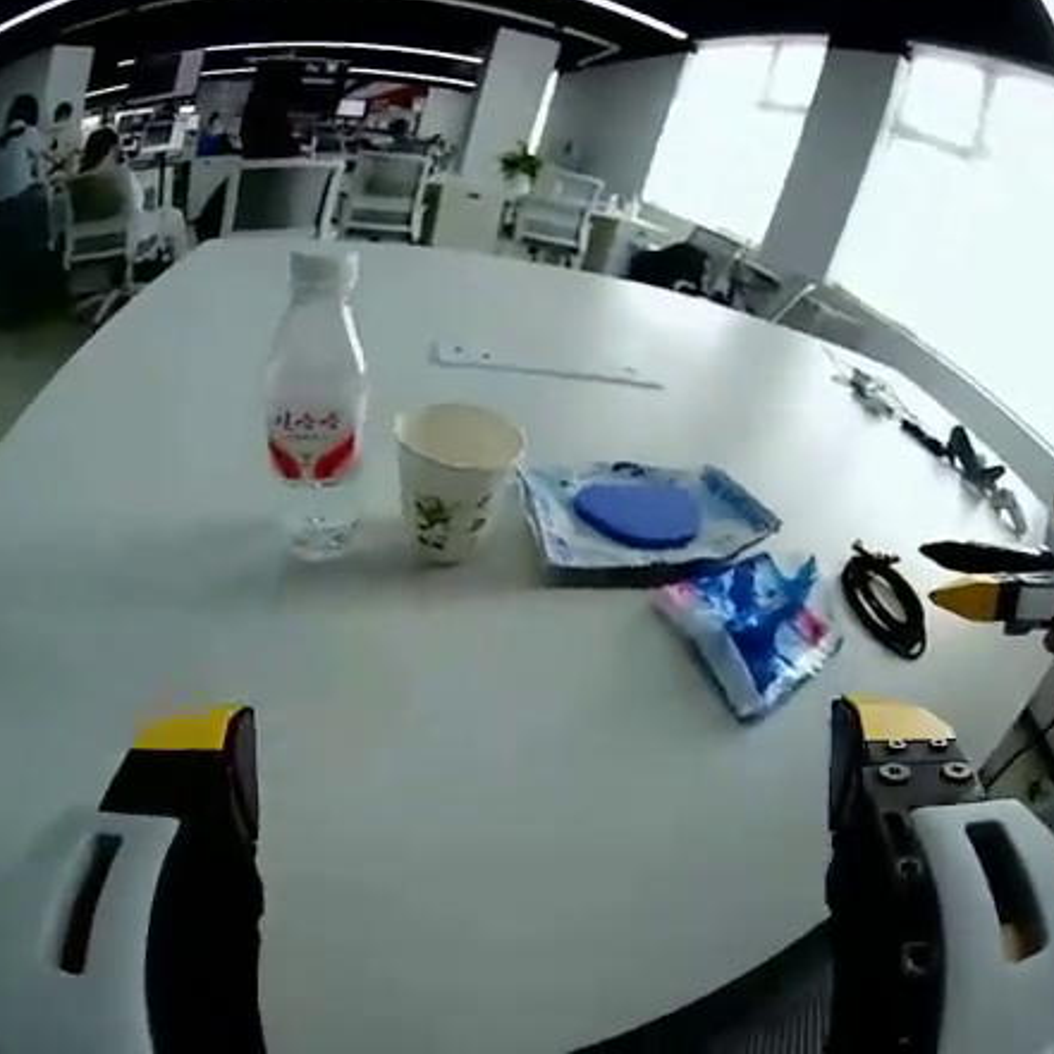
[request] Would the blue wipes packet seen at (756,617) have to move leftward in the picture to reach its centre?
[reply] yes
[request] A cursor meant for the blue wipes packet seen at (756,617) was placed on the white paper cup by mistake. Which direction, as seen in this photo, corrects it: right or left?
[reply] right
